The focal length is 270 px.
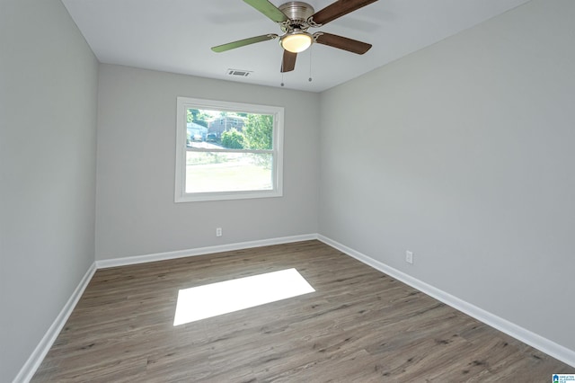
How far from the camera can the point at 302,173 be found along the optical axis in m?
4.60

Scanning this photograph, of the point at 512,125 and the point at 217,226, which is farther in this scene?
the point at 217,226

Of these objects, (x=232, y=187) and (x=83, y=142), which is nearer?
(x=83, y=142)

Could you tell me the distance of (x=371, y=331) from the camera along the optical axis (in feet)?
7.13

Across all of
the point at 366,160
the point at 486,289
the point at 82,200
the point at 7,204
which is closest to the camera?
the point at 7,204

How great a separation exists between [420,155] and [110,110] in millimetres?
3694

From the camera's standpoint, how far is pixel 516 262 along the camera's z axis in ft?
6.97

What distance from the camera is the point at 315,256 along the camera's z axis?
3885 mm

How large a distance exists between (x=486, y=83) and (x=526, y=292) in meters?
1.70

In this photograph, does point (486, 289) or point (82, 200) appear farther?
point (82, 200)

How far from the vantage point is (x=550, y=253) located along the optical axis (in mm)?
1937

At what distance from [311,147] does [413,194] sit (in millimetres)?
2077

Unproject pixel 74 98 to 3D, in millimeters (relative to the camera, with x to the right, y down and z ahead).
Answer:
(-1869, -814, 2373)

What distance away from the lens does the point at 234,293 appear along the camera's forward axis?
9.11 ft

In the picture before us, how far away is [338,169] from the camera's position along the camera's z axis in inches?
167

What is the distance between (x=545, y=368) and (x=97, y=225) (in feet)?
14.5

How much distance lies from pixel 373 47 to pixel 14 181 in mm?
3038

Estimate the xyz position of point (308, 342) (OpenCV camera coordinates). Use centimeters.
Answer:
(16, 113, 203)

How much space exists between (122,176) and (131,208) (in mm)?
418

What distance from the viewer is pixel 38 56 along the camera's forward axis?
66.3 inches

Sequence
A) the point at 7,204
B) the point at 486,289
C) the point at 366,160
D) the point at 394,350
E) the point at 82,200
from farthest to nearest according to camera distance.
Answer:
the point at 366,160 → the point at 82,200 → the point at 486,289 → the point at 394,350 → the point at 7,204

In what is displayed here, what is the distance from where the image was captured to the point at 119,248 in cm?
349

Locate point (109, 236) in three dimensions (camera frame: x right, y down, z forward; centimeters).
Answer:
(-225, 57, 343)
